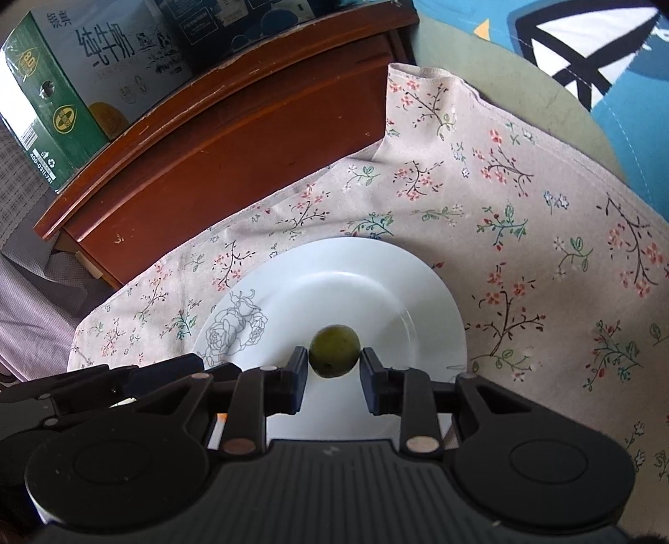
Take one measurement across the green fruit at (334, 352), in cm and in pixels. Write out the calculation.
Real size ~ 2.5 cm
Opposite edges: (334, 324), (334, 377)
Apparent size = 377 - 324 = 53 px
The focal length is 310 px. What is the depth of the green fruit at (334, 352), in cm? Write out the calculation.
Depth = focal length * real size / apparent size = 310 * 2.5 / 53 = 14.6 cm
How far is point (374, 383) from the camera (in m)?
0.102
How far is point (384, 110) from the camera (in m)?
0.289
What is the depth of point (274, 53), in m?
0.213
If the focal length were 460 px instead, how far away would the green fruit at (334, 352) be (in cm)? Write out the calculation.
Depth = focal length * real size / apparent size = 460 * 2.5 / 53 = 21.7 cm
